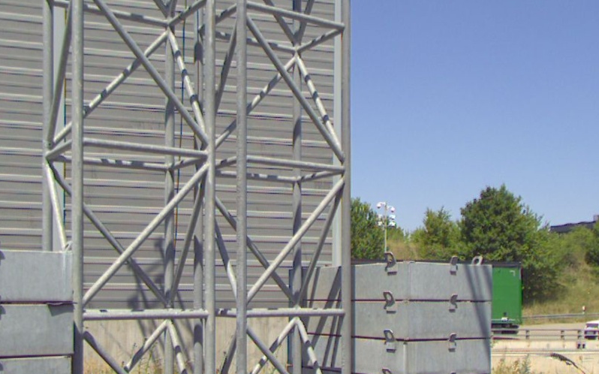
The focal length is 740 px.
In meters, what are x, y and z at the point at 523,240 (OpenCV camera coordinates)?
(18.75, 4.50, 64.40)

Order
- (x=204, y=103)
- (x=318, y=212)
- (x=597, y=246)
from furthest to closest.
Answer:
1. (x=597, y=246)
2. (x=318, y=212)
3. (x=204, y=103)

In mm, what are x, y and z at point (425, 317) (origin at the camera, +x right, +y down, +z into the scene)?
(801, 799, 4735)

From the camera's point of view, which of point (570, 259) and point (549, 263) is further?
point (570, 259)

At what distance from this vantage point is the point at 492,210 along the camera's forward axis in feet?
211

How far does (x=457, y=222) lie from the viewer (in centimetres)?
6812

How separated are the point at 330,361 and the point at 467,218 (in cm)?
6155

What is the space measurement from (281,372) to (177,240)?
1562mm

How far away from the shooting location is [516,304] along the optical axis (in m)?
40.8

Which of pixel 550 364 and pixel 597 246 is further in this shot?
pixel 597 246

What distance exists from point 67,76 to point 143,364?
627 centimetres

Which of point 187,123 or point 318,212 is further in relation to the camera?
point 318,212

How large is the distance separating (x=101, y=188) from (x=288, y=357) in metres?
5.29

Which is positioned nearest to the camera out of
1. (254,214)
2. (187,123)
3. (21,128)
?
(187,123)

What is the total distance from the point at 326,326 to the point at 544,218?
64.7 metres

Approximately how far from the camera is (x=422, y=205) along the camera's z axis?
217 feet

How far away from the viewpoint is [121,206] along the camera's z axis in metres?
9.74

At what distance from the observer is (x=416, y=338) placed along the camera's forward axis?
15.3ft

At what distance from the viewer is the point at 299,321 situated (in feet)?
17.7

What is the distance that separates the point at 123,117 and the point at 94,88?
18.0ft

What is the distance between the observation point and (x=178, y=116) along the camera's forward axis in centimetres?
416

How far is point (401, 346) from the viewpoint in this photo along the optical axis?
458 cm

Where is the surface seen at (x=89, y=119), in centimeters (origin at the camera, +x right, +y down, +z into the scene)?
(-278, -85, 973)
